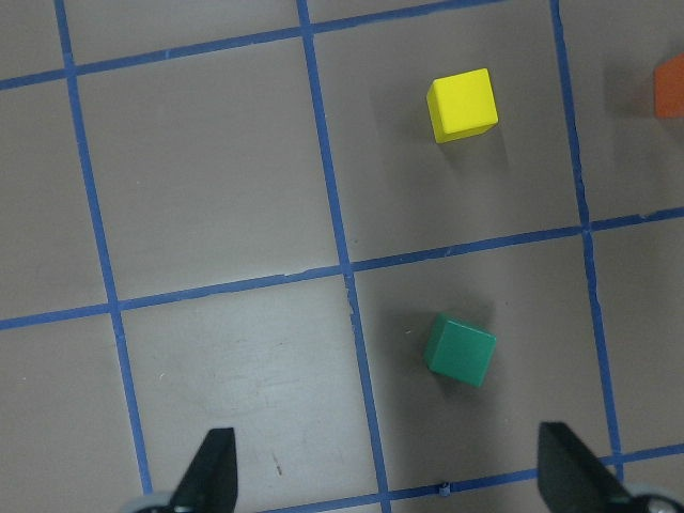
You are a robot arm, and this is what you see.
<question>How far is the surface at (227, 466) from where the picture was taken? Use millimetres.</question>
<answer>roughly 135 millimetres</answer>
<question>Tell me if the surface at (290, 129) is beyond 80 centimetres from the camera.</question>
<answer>no</answer>
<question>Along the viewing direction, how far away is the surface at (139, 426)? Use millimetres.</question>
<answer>roughly 508 millimetres</answer>
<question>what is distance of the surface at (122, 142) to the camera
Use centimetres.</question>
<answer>roughly 49.5 centimetres</answer>
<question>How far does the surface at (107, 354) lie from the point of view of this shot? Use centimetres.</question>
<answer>roughly 50.5 centimetres</answer>
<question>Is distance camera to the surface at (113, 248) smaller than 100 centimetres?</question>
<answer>yes</answer>
